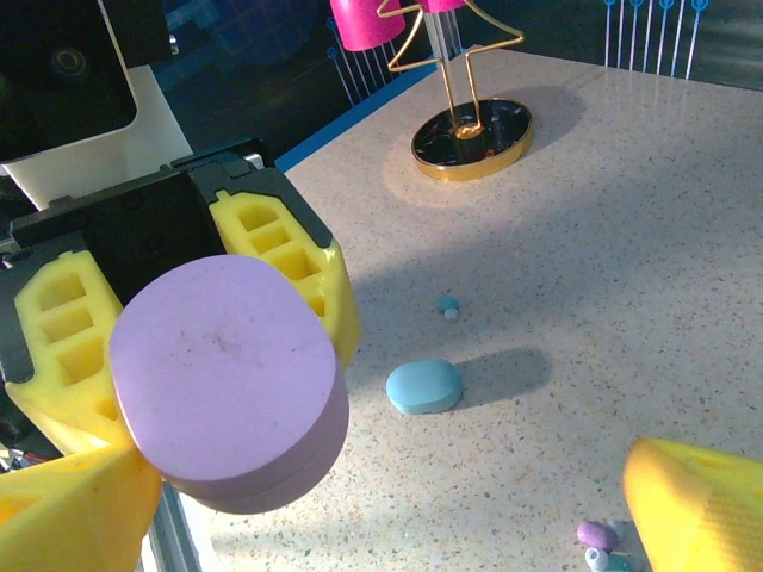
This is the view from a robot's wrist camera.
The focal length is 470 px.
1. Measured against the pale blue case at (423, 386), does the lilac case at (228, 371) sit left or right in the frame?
left
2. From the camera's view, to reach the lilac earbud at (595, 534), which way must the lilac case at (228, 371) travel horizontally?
right
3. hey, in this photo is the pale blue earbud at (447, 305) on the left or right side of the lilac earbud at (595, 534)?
left
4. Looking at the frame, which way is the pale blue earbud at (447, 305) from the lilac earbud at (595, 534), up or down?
up
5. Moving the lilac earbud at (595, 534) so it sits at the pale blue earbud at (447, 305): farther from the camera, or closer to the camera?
farther
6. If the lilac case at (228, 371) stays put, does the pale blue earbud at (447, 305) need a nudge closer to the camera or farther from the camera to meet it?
closer
